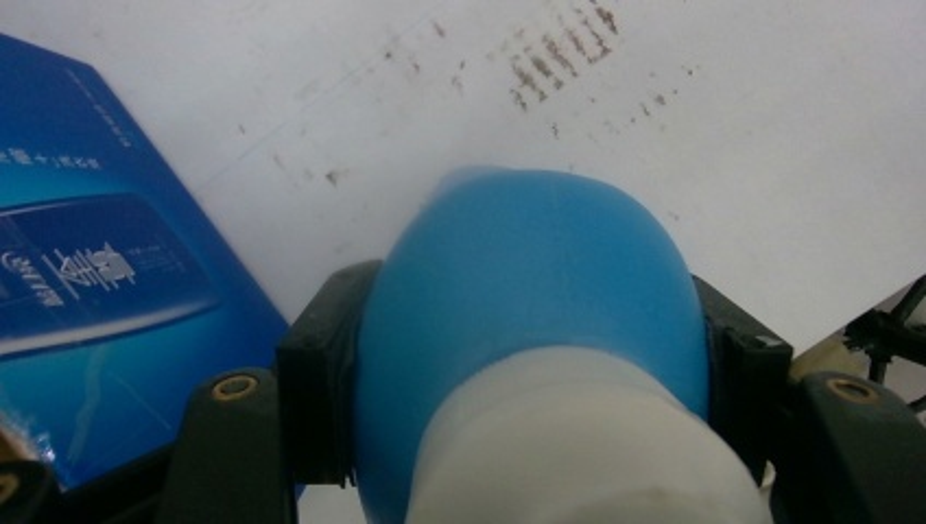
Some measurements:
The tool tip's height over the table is 172 mm.
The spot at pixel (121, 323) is 111 mm above the table.
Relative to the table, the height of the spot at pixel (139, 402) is 128 mm.
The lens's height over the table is 283 mm.
